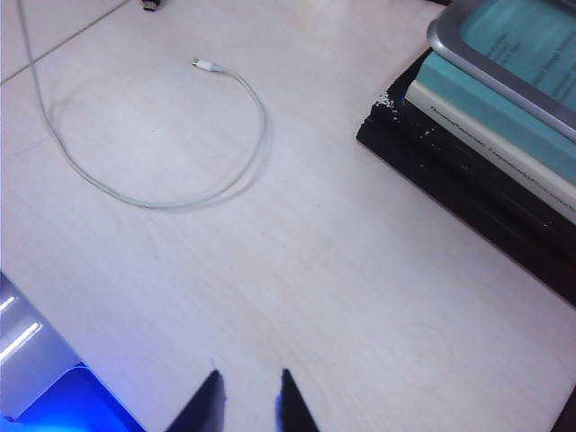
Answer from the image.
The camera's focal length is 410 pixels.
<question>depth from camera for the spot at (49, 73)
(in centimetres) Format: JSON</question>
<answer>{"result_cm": 44.7}</answer>
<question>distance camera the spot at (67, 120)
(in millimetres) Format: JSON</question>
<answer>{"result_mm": 425}</answer>
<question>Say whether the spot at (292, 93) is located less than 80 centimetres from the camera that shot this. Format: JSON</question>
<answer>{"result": true}</answer>
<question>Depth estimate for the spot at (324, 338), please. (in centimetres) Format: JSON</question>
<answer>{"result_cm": 35.1}</answer>
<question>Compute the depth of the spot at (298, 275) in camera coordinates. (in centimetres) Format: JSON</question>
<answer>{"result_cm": 37.2}</answer>
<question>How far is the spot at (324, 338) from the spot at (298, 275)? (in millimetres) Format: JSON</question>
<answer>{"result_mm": 59}</answer>
